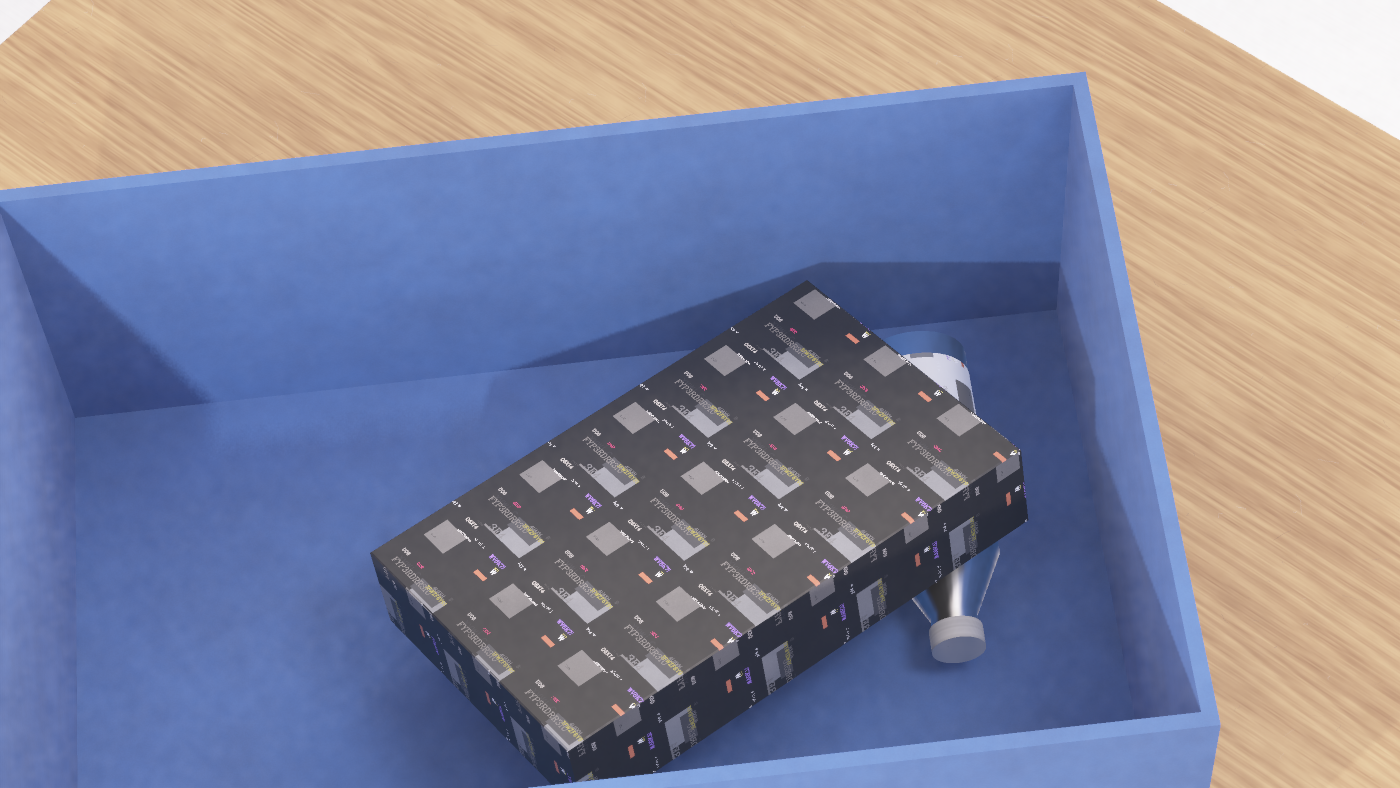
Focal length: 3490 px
How far into the scene is the box at (700, 540), counting from the camera, in metres?
1.86
Estimate depth: the spot at (370, 240). I need it in metres.
1.94
Please estimate how far the box at (700, 540) lies from the spot at (1102, 339). I need it in metres.
0.24
